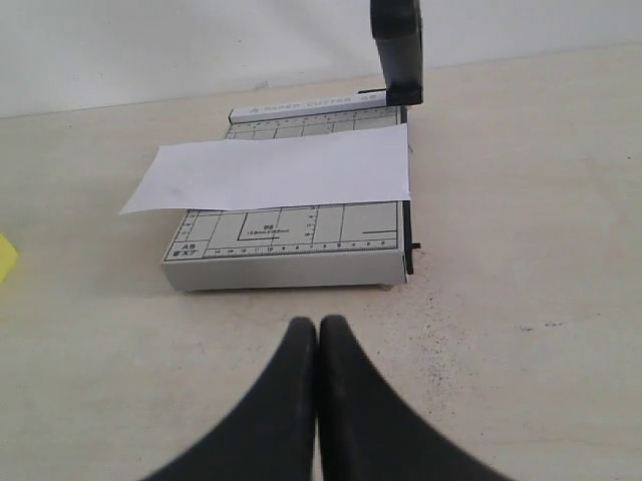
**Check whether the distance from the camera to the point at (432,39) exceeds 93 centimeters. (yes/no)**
no

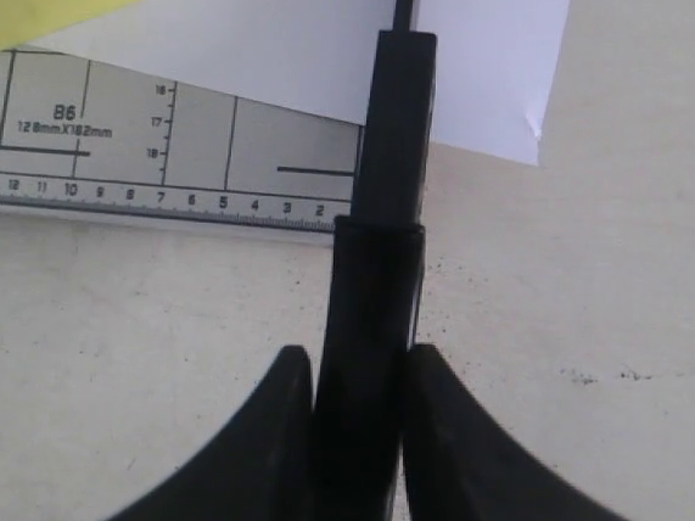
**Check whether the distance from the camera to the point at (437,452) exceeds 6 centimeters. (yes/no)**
yes

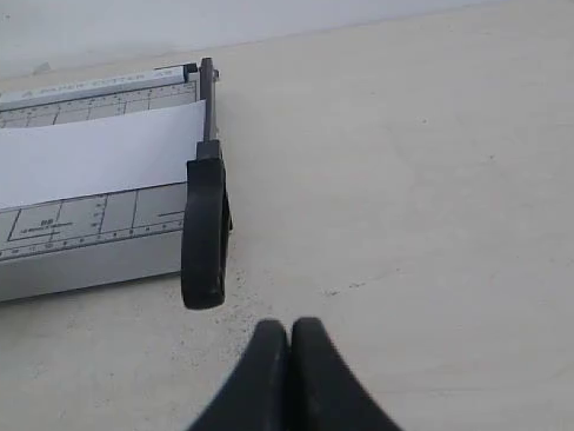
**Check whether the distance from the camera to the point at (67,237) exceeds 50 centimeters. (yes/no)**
no

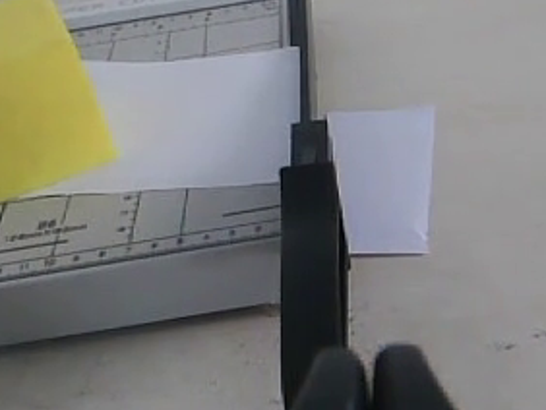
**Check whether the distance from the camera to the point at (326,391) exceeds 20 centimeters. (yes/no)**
no

